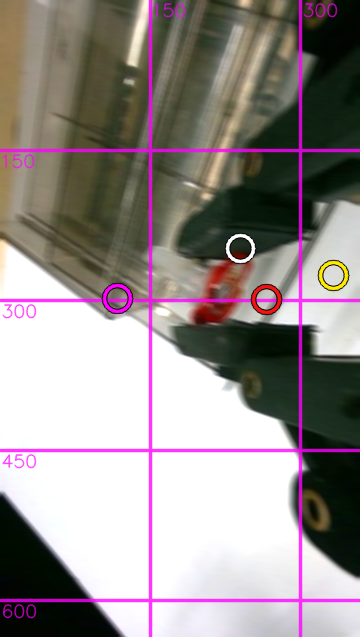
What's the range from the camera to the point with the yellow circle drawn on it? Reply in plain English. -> Close to 21.0 cm.
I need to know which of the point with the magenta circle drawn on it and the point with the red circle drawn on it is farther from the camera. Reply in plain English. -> The point with the red circle drawn on it is farther.
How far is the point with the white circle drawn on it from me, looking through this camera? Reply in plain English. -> The depth is 8.7 cm.
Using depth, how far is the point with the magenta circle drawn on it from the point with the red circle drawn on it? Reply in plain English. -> They're about 11.4 cm apart.
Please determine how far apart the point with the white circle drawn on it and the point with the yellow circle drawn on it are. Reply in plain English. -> The distance is about 14.9 cm.
